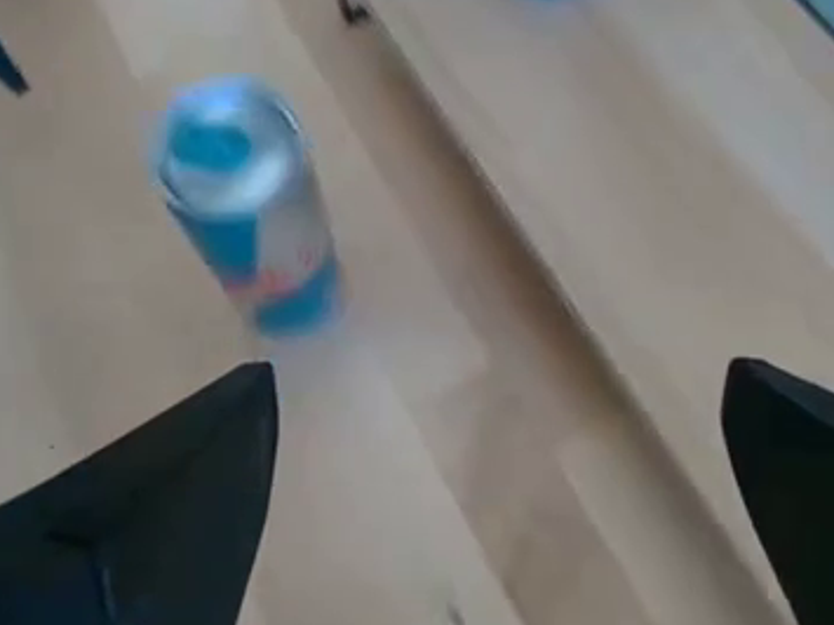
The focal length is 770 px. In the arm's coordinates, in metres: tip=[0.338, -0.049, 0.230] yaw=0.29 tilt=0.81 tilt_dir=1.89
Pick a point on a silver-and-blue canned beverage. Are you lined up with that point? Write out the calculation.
Silver-and-blue canned beverage: at (233, 172)
Spot straight below the gripper: (468, 557)
Offset right in the picture ~ -0.076 m
Offset up in the picture ~ 0.102 m
Picture right, in the arm's axes = (cos(yaw), sin(yaw)) = (cos(0.29), sin(0.29)) = (0.958, 0.286)
Picture up, in the arm's axes = (-sin(yaw), cos(yaw)) = (-0.286, 0.958)
Move = offset right * picture right + offset up * picture up = -0.076 * (0.958, 0.286) + 0.102 * (-0.286, 0.958) = (-0.102, 0.076) m
Goal = tip + move = (0.338, -0.049) + (-0.102, 0.076) = (0.236, 0.027) m
Distance to move = sqrt((-0.102)**2 + 0.076**2) = 0.127 m
Lined up (within 0.02 m)? 0.127 >= 0.02, so no
